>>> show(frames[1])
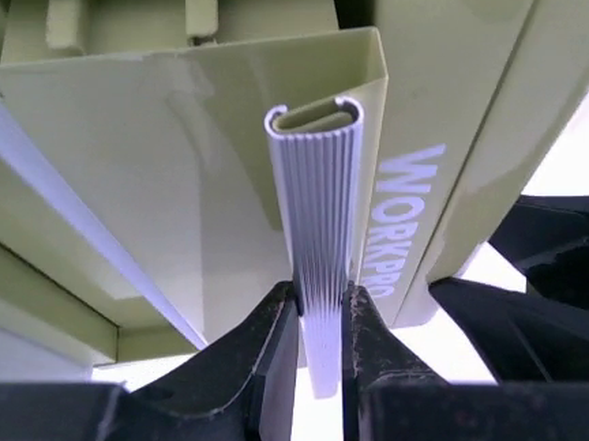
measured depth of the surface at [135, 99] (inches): 3
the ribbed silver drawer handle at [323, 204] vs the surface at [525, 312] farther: surface at [525, 312]
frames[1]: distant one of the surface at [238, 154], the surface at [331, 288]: surface at [331, 288]
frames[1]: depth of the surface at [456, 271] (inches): 9
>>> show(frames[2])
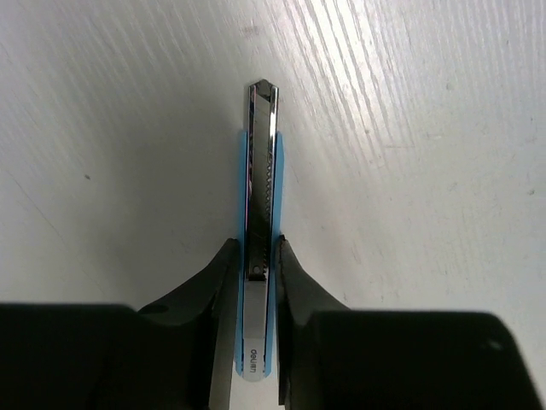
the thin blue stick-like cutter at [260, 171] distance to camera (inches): 5
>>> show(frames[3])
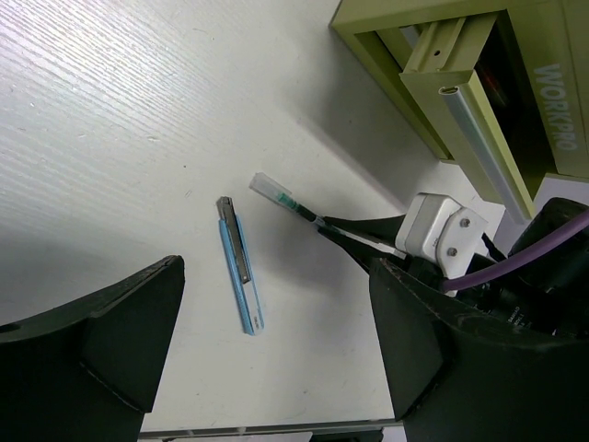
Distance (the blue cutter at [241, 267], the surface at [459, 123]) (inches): 8
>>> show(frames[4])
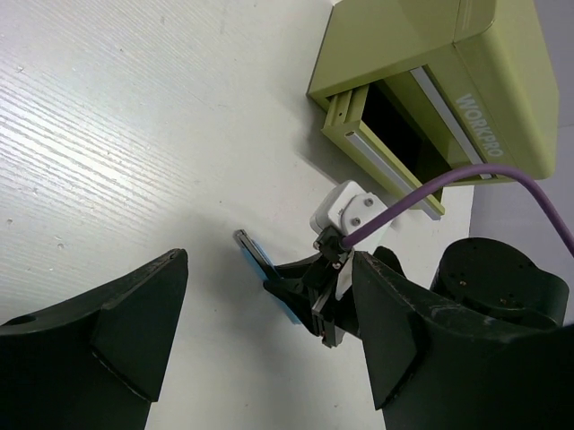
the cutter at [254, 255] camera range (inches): 14
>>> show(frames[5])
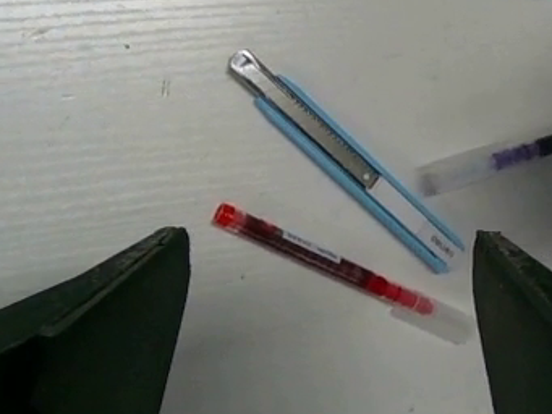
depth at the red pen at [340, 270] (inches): 11
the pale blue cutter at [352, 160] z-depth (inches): 11
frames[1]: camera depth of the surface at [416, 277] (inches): 9
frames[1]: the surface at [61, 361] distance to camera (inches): 10
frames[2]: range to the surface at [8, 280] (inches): 6
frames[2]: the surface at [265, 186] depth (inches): 5
